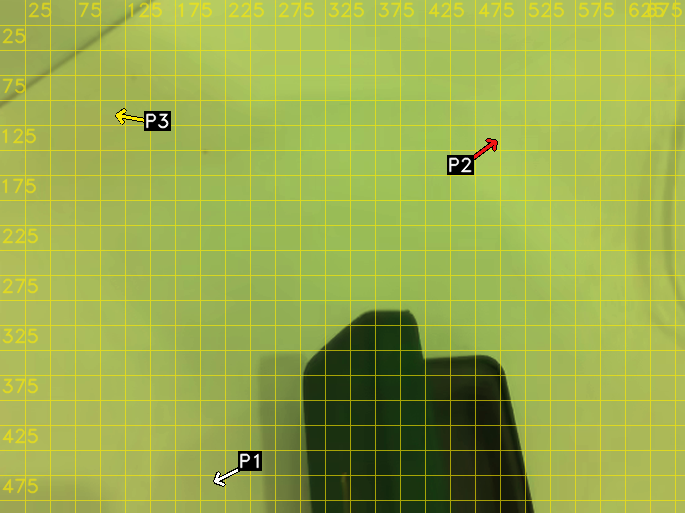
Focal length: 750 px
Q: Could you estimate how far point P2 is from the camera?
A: 355 mm.
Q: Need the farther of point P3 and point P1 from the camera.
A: Point P3.
